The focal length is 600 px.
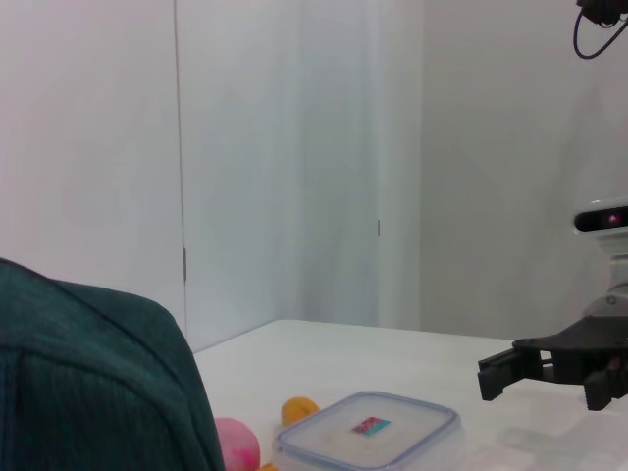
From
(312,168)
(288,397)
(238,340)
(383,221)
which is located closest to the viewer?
(288,397)

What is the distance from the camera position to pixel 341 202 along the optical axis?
3.873 ft

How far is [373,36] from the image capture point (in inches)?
50.00

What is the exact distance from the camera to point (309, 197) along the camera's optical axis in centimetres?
106.1

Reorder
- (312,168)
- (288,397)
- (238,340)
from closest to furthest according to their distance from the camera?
(288,397)
(238,340)
(312,168)

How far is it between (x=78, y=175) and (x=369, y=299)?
32.56 inches

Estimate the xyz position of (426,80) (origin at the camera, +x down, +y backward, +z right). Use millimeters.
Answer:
(-405, -1544, 305)

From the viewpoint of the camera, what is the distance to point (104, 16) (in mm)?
635

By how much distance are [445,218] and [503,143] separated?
23.4 cm

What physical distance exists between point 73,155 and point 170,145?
145 mm

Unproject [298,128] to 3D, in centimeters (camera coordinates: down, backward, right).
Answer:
(-18.7, -101.4, -1.5)

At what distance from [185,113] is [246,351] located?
328 mm

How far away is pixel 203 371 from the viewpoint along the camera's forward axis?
0.74m

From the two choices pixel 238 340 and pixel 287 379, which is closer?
pixel 287 379

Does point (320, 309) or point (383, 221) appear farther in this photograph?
point (383, 221)

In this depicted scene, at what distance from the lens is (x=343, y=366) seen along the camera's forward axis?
75.7 cm

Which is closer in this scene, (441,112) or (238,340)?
(238,340)

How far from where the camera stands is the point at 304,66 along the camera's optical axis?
1019 millimetres

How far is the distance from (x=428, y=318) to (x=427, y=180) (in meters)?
0.37

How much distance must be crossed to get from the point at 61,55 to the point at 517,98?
47.07 inches

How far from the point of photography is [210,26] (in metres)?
0.79

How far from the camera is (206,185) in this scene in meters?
0.80

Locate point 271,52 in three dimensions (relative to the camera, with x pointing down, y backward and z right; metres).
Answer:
(-0.286, -0.923, -0.056)
